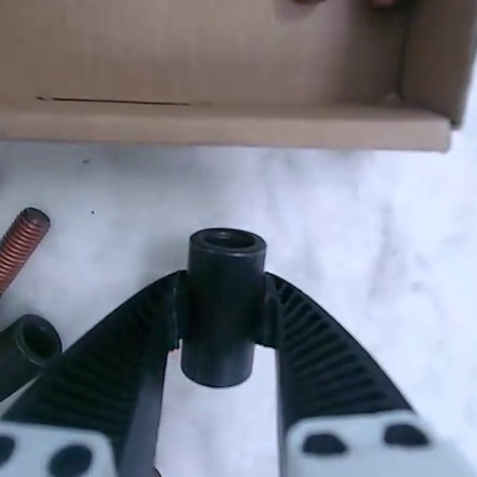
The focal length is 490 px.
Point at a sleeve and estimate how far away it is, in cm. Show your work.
Location: (224, 304)
Edge pixels: (218, 388), (229, 228)
Size in pixels = √((229 - 218)² + (388 - 228)²) = 160 px
True size ≈ 4.1 cm
Depth = focal length · true size / size in pixels = 490 · 4.1 / 160 = 12.6 cm
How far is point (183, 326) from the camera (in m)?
0.122
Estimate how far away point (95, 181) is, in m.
0.144
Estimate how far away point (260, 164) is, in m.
0.138
